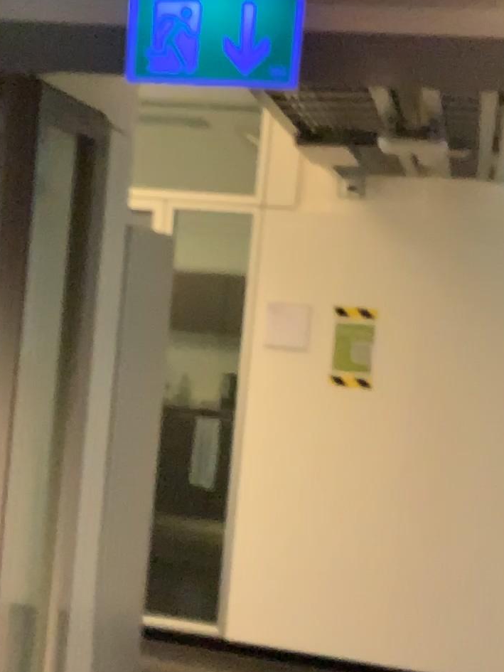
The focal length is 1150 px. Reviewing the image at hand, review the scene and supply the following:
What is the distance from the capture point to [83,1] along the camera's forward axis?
6.96 ft

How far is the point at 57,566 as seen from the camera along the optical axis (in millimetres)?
2682

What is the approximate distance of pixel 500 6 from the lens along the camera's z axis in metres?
2.00

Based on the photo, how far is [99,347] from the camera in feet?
10.4

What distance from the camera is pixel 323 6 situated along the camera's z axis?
2022mm

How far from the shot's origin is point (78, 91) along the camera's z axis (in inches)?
114

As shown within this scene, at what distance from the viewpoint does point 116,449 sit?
11.6ft

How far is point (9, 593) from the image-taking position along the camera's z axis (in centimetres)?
257

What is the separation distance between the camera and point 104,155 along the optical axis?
3098 mm
